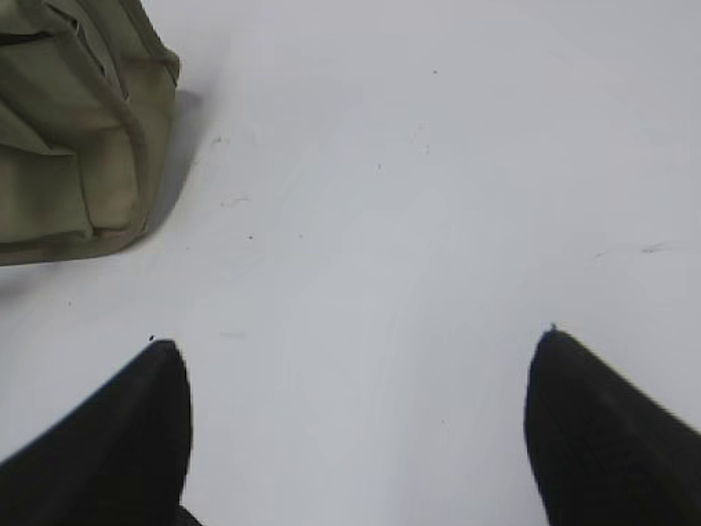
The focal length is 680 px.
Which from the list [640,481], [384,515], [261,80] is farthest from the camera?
[261,80]

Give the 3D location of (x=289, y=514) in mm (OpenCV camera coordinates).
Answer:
(-30, 124, 340)

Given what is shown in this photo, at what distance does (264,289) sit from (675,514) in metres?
0.36

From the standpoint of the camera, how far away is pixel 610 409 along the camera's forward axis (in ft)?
0.30

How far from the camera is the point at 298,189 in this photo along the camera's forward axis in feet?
1.50

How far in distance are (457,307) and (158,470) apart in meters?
0.30

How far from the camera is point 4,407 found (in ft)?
1.29

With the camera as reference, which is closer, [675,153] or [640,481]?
[640,481]

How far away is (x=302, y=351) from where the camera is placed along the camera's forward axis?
0.39m

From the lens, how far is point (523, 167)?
44.5 centimetres

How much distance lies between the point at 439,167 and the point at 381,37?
14.6 centimetres

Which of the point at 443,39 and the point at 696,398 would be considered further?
the point at 443,39

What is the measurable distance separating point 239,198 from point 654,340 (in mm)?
272

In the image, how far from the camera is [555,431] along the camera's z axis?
0.11 m

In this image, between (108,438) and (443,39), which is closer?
(108,438)

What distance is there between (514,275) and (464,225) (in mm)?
47

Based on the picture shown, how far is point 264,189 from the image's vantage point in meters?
0.46

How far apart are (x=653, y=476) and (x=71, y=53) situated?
348 mm

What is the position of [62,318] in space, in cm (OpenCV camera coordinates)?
(-17.6, 3.4, 42.3)

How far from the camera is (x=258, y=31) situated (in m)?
0.56

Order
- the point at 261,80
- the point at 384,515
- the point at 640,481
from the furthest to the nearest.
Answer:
the point at 261,80
the point at 384,515
the point at 640,481

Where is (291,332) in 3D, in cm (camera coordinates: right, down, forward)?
(-3.4, 4.0, 39.7)

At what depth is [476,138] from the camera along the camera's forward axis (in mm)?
464
